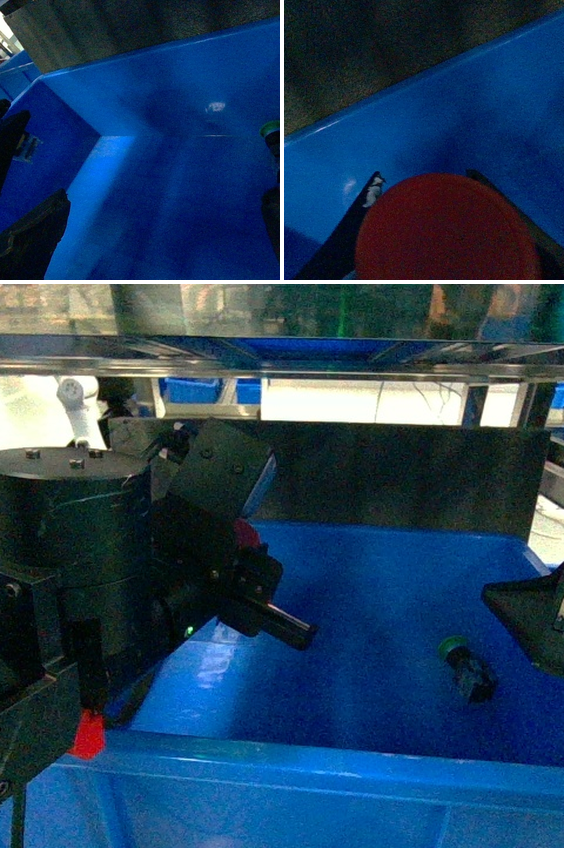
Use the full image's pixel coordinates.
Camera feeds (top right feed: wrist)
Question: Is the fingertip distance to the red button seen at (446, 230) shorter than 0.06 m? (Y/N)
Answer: Y

